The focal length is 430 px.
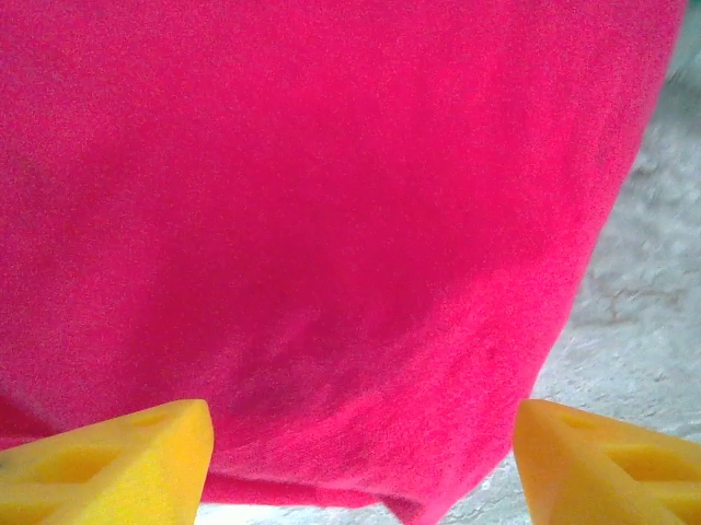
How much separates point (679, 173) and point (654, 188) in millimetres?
25

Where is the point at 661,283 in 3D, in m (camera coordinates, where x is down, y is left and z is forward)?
(0.012, -0.183, 0.256)

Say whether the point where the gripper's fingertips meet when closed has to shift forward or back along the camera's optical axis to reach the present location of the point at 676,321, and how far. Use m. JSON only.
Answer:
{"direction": "forward", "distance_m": 0.165}

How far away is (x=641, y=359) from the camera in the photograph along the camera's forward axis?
24.7cm

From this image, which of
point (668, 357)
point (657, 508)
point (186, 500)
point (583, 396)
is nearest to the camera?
point (657, 508)

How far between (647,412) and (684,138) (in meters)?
0.17

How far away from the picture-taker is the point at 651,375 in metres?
0.25

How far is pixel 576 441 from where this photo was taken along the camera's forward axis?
0.232 ft

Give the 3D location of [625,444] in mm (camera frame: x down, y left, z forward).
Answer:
(30, -45, 70)

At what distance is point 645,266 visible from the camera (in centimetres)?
25.2

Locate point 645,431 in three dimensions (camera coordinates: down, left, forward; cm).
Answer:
(2.9, -5.1, 7.4)

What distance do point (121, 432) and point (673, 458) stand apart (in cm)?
9.2

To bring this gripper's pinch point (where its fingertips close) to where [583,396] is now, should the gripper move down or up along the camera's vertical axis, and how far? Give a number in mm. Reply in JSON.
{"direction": "down", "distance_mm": 38}

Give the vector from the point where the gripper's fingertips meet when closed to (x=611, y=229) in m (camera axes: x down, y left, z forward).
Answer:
(-0.055, -0.145, 0.152)

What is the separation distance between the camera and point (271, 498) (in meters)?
0.17

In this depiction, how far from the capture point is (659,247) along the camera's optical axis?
0.26 meters

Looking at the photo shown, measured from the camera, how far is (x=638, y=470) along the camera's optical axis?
7.1cm

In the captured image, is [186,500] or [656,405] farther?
[656,405]

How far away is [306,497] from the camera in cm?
17.2

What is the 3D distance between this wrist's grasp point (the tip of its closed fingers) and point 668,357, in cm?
24.7

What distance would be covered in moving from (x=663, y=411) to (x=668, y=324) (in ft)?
0.17

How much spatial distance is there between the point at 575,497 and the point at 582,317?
0.19 metres

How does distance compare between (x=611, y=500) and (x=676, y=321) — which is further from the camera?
(x=676, y=321)

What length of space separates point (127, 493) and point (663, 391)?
29.0 centimetres

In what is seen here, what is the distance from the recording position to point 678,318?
259mm

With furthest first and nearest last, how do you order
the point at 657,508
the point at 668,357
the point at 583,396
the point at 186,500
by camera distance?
the point at 668,357, the point at 583,396, the point at 186,500, the point at 657,508

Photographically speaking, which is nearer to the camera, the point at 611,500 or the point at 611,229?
the point at 611,500
